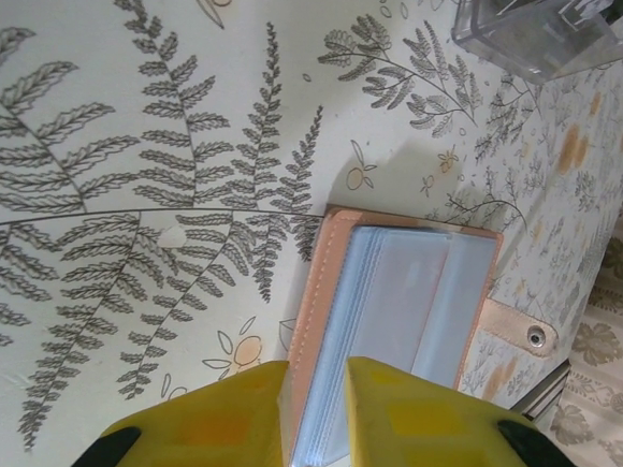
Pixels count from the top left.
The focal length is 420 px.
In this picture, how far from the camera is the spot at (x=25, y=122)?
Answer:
approx. 2.9 in
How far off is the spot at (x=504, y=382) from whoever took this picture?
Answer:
approx. 15.2 in
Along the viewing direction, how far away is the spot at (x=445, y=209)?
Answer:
approx. 7.9 in
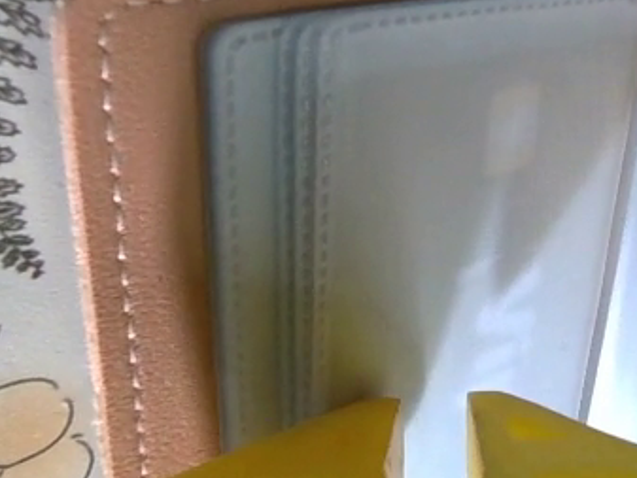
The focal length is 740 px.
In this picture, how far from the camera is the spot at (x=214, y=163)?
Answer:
approx. 2.9 in
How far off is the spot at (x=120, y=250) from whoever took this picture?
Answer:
approx. 3.0 in
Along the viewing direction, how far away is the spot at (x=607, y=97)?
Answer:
approx. 4.0 in
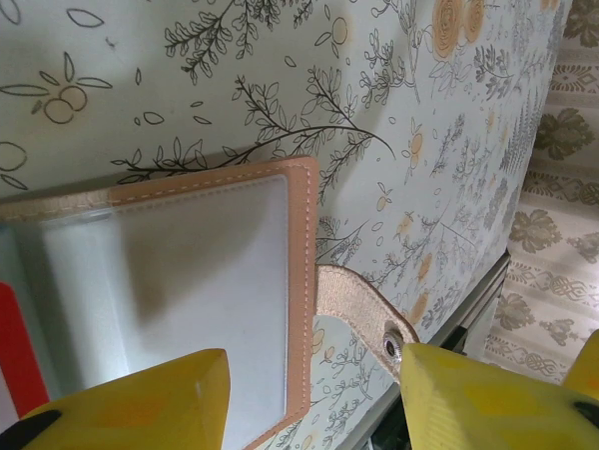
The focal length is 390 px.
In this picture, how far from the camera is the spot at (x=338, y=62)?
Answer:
approx. 5.6 in
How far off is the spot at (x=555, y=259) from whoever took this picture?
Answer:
approx. 21.8 in
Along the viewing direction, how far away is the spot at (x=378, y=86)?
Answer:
approx. 6.6 in
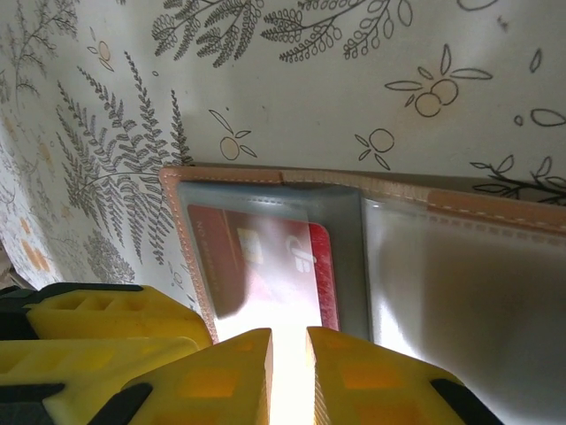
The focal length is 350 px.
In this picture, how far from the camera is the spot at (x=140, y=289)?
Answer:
approx. 5.5 in
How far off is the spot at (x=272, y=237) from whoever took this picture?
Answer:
approx. 3.8 in
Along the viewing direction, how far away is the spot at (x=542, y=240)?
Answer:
approx. 2.5 in
